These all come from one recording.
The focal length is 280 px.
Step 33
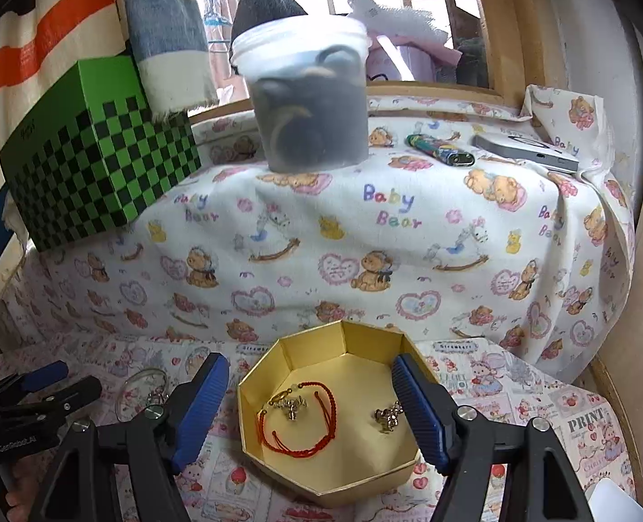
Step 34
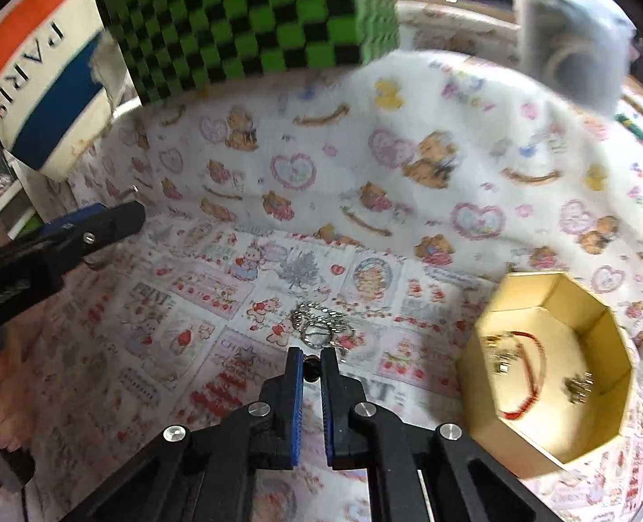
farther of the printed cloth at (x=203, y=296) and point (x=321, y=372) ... The printed cloth at (x=203, y=296).
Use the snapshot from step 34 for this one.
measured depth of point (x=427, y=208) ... 17.0 cm.
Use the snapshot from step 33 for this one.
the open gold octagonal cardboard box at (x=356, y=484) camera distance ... 9.6 cm.
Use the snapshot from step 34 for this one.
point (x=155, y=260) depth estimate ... 23.5 cm.
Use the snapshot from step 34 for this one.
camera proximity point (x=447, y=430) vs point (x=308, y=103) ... Point (x=447, y=430).
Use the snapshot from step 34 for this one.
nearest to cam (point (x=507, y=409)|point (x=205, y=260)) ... Point (x=507, y=409).
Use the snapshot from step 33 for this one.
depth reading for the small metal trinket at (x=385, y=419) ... 15.4 cm.
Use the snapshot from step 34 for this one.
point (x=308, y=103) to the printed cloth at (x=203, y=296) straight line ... 15.6 cm.
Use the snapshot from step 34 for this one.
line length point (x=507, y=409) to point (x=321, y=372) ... 11.7 cm.
